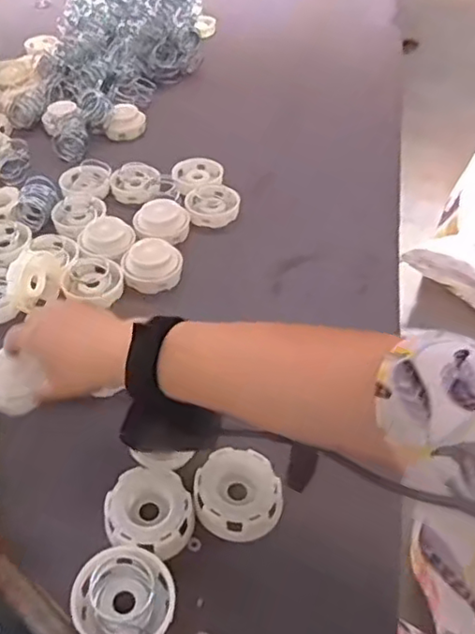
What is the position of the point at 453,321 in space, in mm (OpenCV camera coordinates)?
(559, -1, 1708)

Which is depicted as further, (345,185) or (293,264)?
(345,185)

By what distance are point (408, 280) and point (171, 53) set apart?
976 millimetres

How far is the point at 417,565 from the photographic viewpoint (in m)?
0.325

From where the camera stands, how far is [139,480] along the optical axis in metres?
0.469

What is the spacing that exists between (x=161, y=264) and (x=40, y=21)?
1.099 meters

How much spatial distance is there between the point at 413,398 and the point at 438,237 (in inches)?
55.49

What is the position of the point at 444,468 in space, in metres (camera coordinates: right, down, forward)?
(0.095, 0.069, 0.309)

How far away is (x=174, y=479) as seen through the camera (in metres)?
0.469

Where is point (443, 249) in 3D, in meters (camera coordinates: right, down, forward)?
(0.492, -0.175, 1.559)

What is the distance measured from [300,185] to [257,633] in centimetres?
52.5

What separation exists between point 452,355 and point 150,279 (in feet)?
1.236

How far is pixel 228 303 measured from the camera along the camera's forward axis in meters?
0.647

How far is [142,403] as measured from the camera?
1.393 feet

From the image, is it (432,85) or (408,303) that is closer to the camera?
(408,303)

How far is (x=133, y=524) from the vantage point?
1.440 feet

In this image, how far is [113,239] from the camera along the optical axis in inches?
25.91

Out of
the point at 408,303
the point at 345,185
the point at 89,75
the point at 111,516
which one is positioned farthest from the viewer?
the point at 408,303

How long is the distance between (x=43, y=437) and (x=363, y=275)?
14.35 inches

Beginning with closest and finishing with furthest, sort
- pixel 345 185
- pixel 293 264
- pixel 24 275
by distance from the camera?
1. pixel 24 275
2. pixel 293 264
3. pixel 345 185

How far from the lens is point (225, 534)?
449 mm

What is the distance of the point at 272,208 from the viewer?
75.9 cm

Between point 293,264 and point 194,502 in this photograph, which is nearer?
point 194,502
